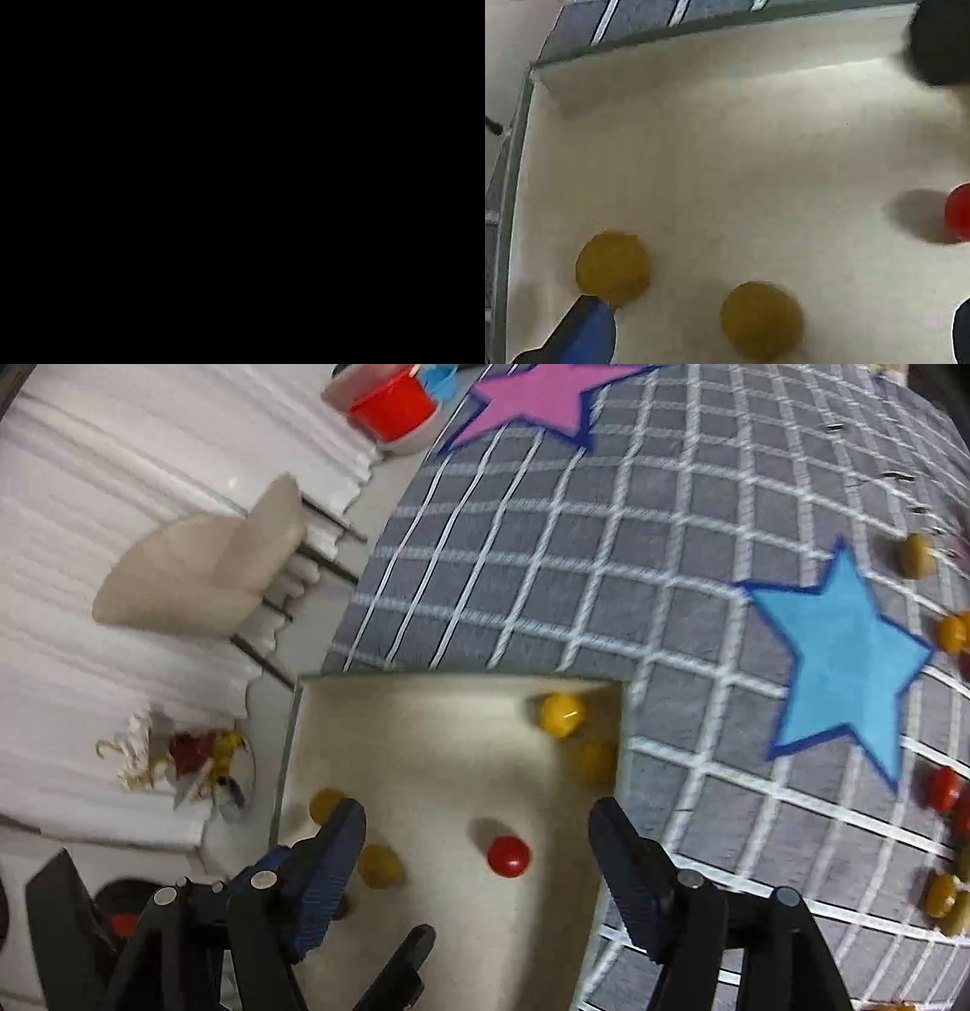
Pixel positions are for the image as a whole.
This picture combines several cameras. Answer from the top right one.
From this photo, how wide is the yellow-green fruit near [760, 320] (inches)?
The yellow-green fruit near [760, 320]: about 1.0 in.
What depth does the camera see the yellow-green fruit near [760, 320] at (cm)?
Somewhere near 14.0 cm.
